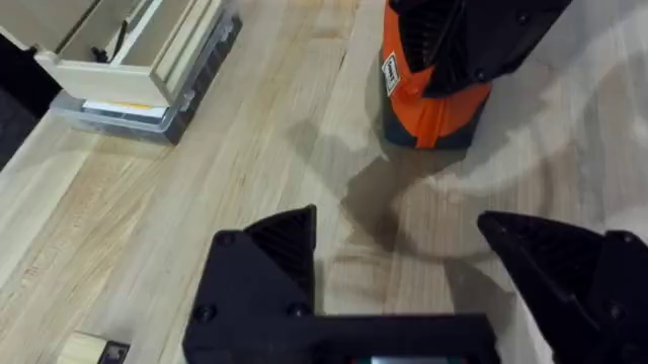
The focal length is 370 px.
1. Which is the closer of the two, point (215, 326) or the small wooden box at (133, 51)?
Point (215, 326)
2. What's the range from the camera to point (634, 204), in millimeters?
About 291 millimeters
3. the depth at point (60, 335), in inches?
About 11 inches
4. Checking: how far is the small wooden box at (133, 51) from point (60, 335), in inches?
About 10 inches
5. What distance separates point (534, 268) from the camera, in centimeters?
About 17 centimeters
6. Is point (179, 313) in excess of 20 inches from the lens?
No
